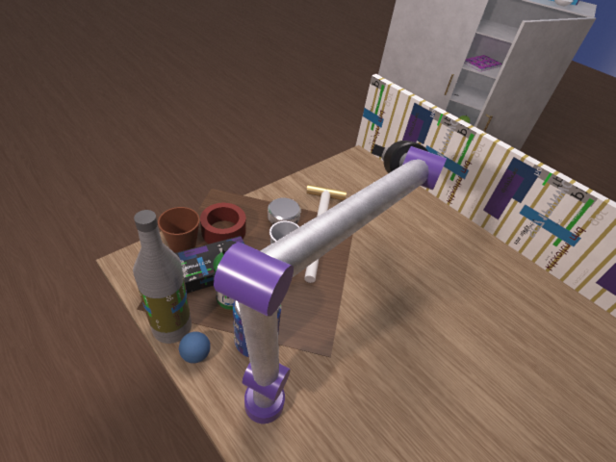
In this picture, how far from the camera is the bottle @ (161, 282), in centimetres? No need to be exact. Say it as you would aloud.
Sixty-four centimetres
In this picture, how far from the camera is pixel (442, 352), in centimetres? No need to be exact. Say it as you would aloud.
Eighty-two centimetres
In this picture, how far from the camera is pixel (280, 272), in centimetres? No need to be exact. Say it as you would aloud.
Thirty-six centimetres
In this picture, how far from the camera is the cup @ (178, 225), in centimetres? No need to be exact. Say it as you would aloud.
Ninety-four centimetres
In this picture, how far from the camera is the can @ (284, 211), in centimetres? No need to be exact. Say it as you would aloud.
One hundred one centimetres
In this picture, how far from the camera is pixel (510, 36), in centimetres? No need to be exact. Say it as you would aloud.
Two hundred one centimetres
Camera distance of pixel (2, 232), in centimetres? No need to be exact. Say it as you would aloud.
One hundred sixty-nine centimetres
